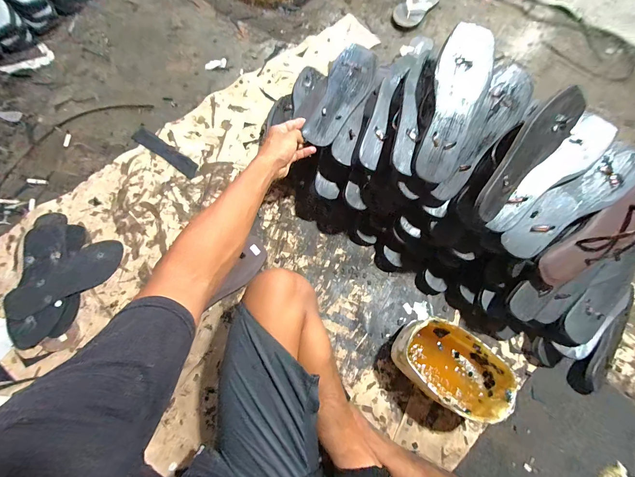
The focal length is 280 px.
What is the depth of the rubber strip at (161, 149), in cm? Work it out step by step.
Opposite edges: (135, 131), (196, 173)
Real span ≈ 20.0 cm
Apparent span = √((196 − 135)² + (173 − 131)²) = 74 px
Depth = focal length × real span ÷ apparent span = 280 × 20.0 ÷ 74 = 75.7 cm
